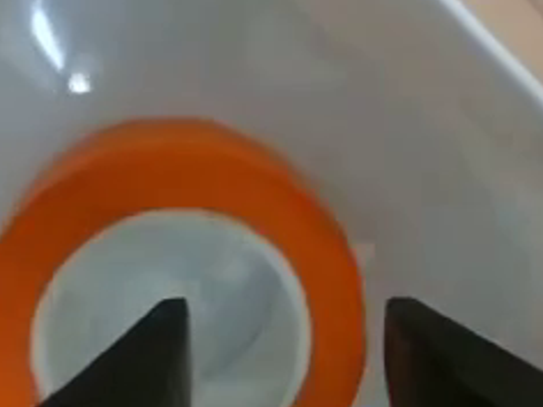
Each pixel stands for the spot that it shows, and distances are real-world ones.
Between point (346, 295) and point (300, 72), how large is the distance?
0.042 meters

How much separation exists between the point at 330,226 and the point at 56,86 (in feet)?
0.176

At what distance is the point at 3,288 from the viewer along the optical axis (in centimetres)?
11.5

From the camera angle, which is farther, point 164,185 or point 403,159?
point 403,159

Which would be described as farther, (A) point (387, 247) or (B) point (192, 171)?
(A) point (387, 247)

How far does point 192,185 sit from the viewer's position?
116 mm

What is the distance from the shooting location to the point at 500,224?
15.3cm

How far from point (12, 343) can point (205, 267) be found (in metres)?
0.034

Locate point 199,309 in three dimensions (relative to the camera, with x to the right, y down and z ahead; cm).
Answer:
(-1.3, 1.8, 13.0)

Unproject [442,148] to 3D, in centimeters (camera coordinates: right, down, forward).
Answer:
(3.3, -1.1, 14.6)

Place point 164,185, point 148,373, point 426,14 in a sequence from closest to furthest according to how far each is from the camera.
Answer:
point 148,373 → point 164,185 → point 426,14

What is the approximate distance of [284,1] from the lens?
0.437 ft

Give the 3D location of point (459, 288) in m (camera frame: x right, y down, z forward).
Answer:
(0.038, 0.017, 0.155)

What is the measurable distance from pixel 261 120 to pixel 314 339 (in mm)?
42

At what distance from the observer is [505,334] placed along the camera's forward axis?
6.31 inches

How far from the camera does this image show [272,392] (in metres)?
0.126

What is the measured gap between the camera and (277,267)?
123mm

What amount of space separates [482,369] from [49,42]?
89 millimetres

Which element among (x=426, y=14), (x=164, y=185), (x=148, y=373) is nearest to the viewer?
(x=148, y=373)

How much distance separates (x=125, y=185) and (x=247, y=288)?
0.029m

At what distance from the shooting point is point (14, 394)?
0.118 meters

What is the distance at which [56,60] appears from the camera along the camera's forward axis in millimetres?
129

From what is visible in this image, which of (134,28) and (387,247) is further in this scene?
(387,247)
